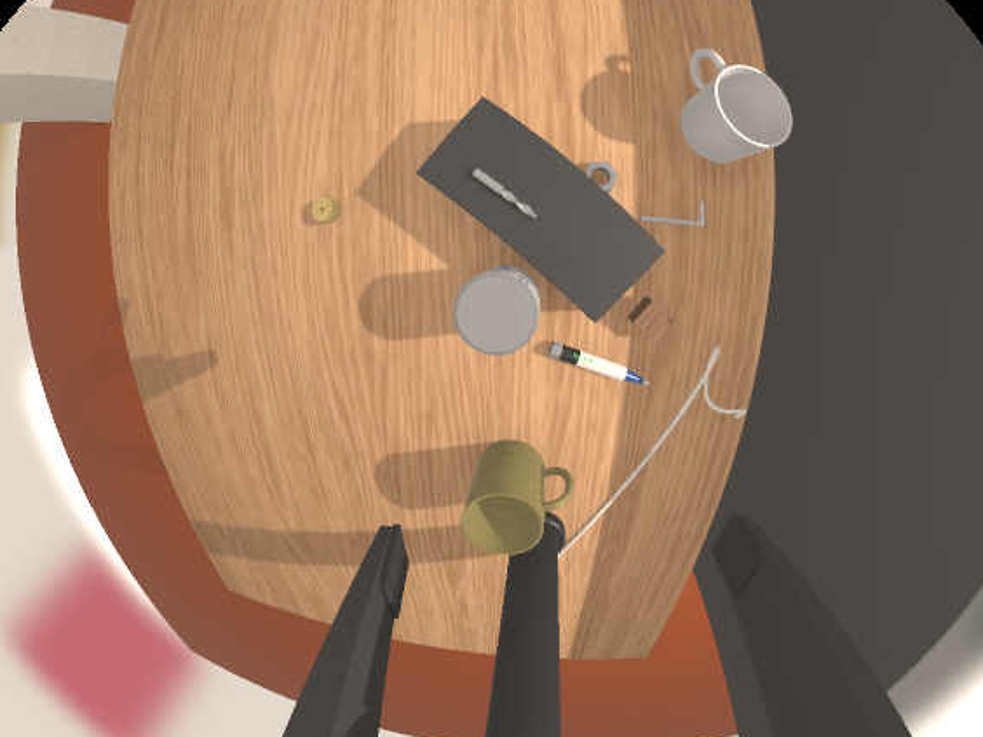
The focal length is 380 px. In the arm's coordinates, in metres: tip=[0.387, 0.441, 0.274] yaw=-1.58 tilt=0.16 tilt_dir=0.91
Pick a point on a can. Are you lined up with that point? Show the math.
Can: at (497, 311)
Spot straight below the gripper: (552, 310)
Gap right in the image: about -0.049 m
Gap up in the image: about 0.017 m
Image right, in the arm's axes = (cos(yaw), sin(yaw)) = (cos(-1.58), sin(-1.58)) = (-0.009, -1.000)
Image up, in the arm's axes = (-sin(yaw), cos(yaw)) = (1.000, -0.009)
Move = gap right * image right + gap up * image up = -0.049 * (-0.009, -1.000) + 0.017 * (1.000, -0.009) = (0.017, 0.049) m
Target = tip + move = (0.387, 0.441) + (0.017, 0.049) = (0.404, 0.490) m
Length of the move = sqrt(0.017^2 + 0.049^2) = 0.052 m
Lined up (within 0.02 m)? 0.052 >= 0.02, so no
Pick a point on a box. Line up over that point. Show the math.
Box: at (560, 199)
Spot straight below the gripper: (552, 310)
Gap right in the image: about 0.001 m
Gap up in the image: about 0.116 m
Image right, in the arm's axes = (cos(yaw), sin(yaw)) = (cos(-1.58), sin(-1.58)) = (-0.009, -1.000)
Image up, in the arm's axes = (-sin(yaw), cos(yaw)) = (1.000, -0.009)
Move = gap right * image right + gap up * image up = 0.001 * (-0.009, -1.000) + 0.116 * (1.000, -0.009) = (0.116, -0.002) m
Target = tip + move = (0.387, 0.441) + (0.116, -0.002) = (0.503, 0.439) m
Length of the move = sqrt(0.116^2 + (-0.002)^2) = 0.116 m
Lined up to begin with (within 0.02 m)? 0.116 >= 0.02, so no
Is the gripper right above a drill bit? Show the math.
Drill bit: at (504, 192)
Spot straight below the gripper: (552, 310)
Gap right in the image: about -0.048 m
Gap up in the image: about 0.121 m
Image right, in the arm's axes = (cos(yaw), sin(yaw)) = (cos(-1.58), sin(-1.58)) = (-0.009, -1.000)
Image up, in the arm's axes = (-sin(yaw), cos(yaw)) = (1.000, -0.009)
Move = gap right * image right + gap up * image up = -0.048 * (-0.009, -1.000) + 0.121 * (1.000, -0.009) = (0.121, 0.047) m
Target = tip + move = (0.387, 0.441) + (0.121, 0.047) = (0.508, 0.488) m
Length of the move = sqrt(0.121^2 + 0.047^2) = 0.130 m
Lined up (within 0.02 m)? 0.130 >= 0.02, so no
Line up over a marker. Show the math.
Marker: at (593, 363)
Spot straight below the gripper: (552, 310)
Gap right in the image: about 0.049 m
Gap up in the image: about -0.053 m
Image right, in the arm's axes = (cos(yaw), sin(yaw)) = (cos(-1.58), sin(-1.58)) = (-0.009, -1.000)
Image up, in the arm's axes = (-sin(yaw), cos(yaw)) = (1.000, -0.009)
Move = gap right * image right + gap up * image up = 0.049 * (-0.009, -1.000) + (-0.053) * (1.000, -0.009) = (-0.053, -0.049) m
Target = tip + move = (0.387, 0.441) + (-0.053, -0.049) = (0.334, 0.392) m
Length of the move = sqrt((-0.053)^2 + (-0.049)^2) = 0.072 m
Lined up to begin with (within 0.02 m)? 0.072 >= 0.02, so no
